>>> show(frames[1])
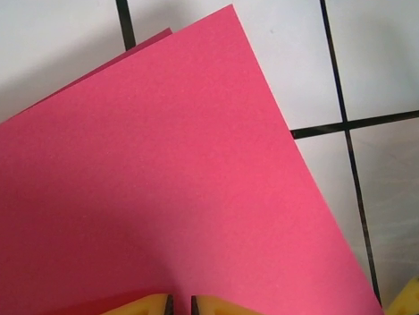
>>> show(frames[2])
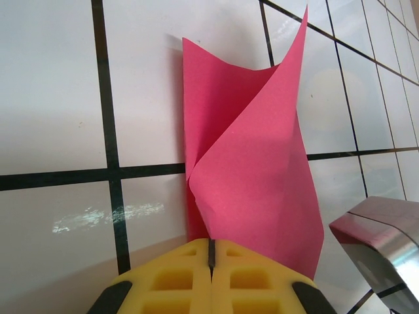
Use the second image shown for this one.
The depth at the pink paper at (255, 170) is 108 mm.
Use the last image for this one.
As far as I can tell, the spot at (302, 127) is 162 mm from the camera.
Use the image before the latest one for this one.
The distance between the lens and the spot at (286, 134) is 109 mm.
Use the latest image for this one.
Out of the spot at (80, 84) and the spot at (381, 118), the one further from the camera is the spot at (381, 118).
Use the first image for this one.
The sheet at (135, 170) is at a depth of 89 mm.
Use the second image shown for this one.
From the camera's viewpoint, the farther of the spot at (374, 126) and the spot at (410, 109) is the spot at (410, 109).
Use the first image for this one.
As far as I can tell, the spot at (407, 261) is 184 mm from the camera.
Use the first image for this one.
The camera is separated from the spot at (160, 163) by 92 mm.
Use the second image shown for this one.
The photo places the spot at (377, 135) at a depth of 248 mm.
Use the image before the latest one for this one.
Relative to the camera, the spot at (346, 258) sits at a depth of 120 mm.
